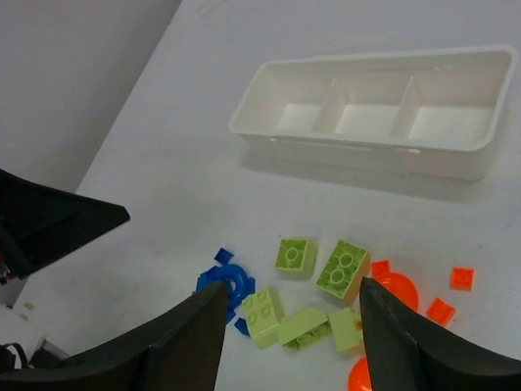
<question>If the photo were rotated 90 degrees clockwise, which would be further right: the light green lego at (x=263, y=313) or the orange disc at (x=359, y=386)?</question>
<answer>The light green lego</answer>
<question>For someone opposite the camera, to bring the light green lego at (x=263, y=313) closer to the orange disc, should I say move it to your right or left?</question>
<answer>Left</answer>
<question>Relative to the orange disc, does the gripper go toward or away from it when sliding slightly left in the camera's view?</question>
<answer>Away from</answer>
